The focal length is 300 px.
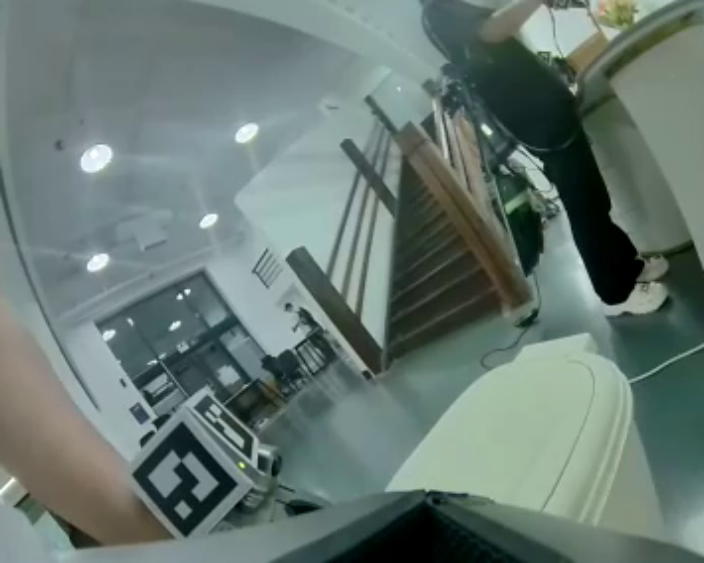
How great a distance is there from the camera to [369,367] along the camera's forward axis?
2.563 m

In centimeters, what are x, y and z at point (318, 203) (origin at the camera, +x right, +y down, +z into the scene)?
(-37.4, -85.0, 335.7)

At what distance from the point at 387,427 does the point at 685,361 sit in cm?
143.0

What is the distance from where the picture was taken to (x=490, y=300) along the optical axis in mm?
1886

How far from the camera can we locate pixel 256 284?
22.691 feet

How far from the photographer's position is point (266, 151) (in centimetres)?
605.5

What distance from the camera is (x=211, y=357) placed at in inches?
258.14

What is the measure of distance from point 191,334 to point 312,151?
493.3cm

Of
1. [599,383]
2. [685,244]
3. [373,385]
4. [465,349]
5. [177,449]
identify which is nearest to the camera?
[177,449]

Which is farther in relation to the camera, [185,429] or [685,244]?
[685,244]

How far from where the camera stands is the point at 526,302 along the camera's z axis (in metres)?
1.612

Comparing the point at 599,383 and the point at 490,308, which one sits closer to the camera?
the point at 599,383

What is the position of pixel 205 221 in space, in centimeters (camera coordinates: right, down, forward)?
(-320.6, -137.1, 662.6)

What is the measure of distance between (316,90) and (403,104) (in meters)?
1.642

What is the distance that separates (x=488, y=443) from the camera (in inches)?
9.20

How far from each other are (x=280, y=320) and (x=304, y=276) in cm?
438.4

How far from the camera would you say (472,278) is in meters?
2.089

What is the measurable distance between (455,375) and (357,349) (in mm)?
1213

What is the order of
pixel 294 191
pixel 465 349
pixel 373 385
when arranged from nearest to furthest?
pixel 465 349
pixel 373 385
pixel 294 191

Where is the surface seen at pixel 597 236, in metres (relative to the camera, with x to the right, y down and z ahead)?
(0.832, -0.198, 0.831)

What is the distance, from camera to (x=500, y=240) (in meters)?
1.702

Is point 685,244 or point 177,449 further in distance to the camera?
point 685,244

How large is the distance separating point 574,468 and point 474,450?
102 millimetres
